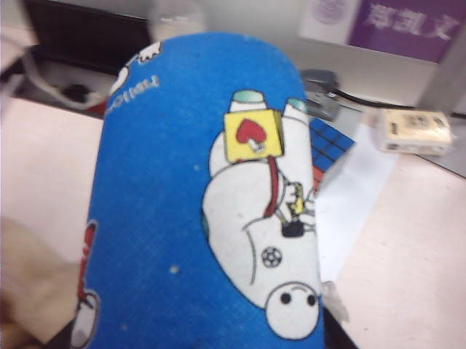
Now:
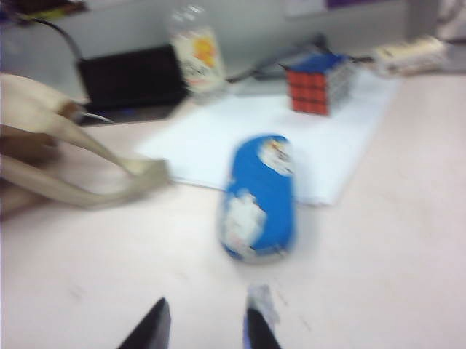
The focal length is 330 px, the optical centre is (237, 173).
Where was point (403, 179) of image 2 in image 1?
[366, 331]
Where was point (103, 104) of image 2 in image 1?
[52, 56]
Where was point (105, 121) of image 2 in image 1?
[57, 97]
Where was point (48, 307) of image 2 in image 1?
out of view
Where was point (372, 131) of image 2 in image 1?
[353, 241]
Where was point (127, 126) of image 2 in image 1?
[86, 119]
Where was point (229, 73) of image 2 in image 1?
hidden
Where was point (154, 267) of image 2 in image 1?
out of view
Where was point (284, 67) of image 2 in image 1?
hidden
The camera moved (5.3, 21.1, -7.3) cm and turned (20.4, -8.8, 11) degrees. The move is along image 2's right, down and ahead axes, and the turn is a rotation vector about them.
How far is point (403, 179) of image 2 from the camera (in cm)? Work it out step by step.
Match in image 1: (366, 331)
Lens distortion: small
Without the rotation = (366, 331) rotated by (-20.4, 8.8, -11) degrees = (534, 493)
Shift in y = 493 - 179 = 314 px
Pixels from centre = 493 - 173 = 320 px
Depth = (focal length · move down - pixels from centre · move ahead) / shift = (330 · 21.1 - 320 · (-7.3)) / 314 = (6963 - (-2336)) / 314 = 9299 / 314 = 29.6 cm
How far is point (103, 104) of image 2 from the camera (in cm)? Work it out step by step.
Match in image 1: (52, 56)
Lens distortion: small
Without the rotation = (52, 56) rotated by (-20.4, 8.8, -11) degrees = (114, 210)
Shift in y = 210 - 104 = 106 px
Pixels from centre = 210 - 173 = 37 px
Depth = (focal length · move down - pixels from centre · move ahead) / shift = (330 · 21.1 - 37 · (-7.3)) / 106 = (6963 - (-270.1)) / 106 = 7233.1 / 106 = 68.2 cm
